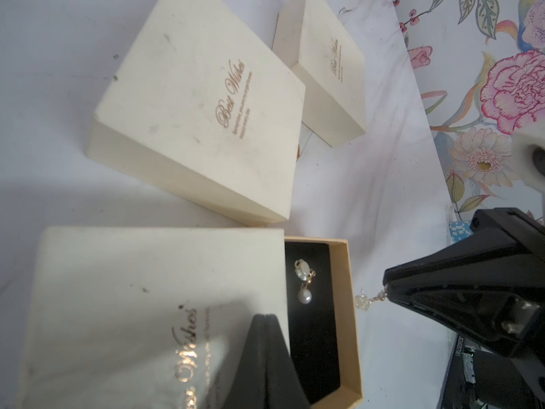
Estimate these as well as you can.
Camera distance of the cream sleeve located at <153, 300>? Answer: Approx. 7.0 cm.
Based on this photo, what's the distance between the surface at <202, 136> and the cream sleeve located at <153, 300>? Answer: Approx. 6.1 cm.
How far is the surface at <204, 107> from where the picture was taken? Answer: Approx. 9.8 cm.
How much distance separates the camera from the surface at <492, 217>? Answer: Approx. 16.9 cm.
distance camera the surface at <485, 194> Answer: Approx. 54.8 cm.
